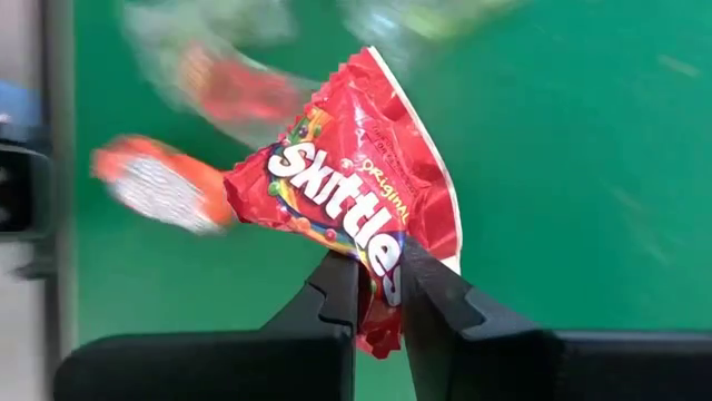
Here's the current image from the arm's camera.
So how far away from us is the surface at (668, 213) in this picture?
Approximately 119 mm.
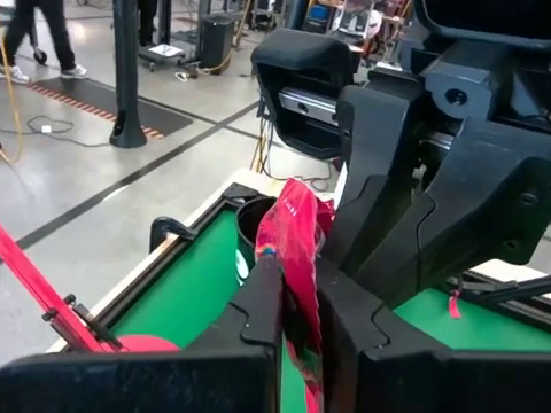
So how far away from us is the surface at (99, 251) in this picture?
Approximately 1686 mm.
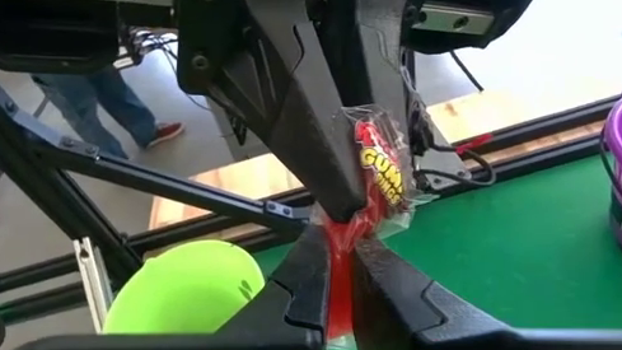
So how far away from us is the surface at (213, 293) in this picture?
Approximately 426 mm.
